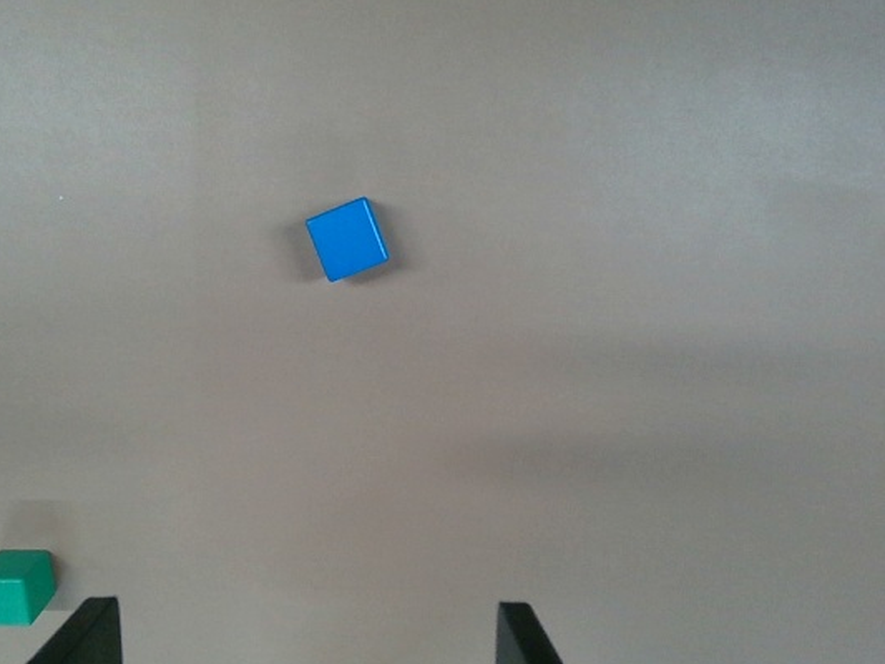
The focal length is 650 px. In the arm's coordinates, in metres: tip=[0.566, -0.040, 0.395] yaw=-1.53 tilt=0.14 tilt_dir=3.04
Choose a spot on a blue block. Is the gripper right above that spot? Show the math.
Blue block: pixel (347, 239)
Going straight down, the gripper lands at: (348, 338)
Error right in the picture ≈ 0.002 m
Error up in the picture ≈ 0.084 m
Picture right, in the arm's axes = (cos(yaw), sin(yaw)) = (cos(-1.53), sin(-1.53)) = (0.041, -0.999)
Picture up, in the arm's axes = (-sin(yaw), cos(yaw)) = (0.999, 0.041)
Move = error right × picture right + error up × picture up = 0.002 × (0.041, -0.999) + 0.084 × (0.999, 0.041) = (0.084, 0.001) m
Goal = tip + move = (0.566, -0.040) + (0.084, 0.001) = (0.650, -0.039) m
Distance to move = √(0.084² + 0.001²) = 0.084 m
Lined up (within 0.02 m)? 0.084 ≥ 0.02, so no
